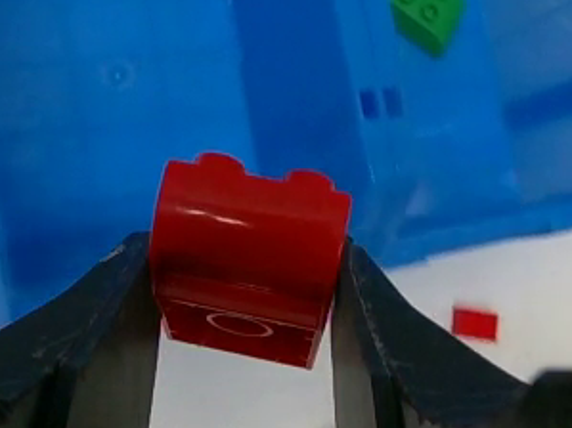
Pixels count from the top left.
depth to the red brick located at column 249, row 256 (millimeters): 128
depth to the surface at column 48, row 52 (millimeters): 343
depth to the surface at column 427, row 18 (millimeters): 396
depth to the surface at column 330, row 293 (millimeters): 131
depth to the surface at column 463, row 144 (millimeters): 421
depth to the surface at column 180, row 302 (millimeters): 108
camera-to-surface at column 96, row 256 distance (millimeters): 343
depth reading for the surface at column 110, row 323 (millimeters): 95
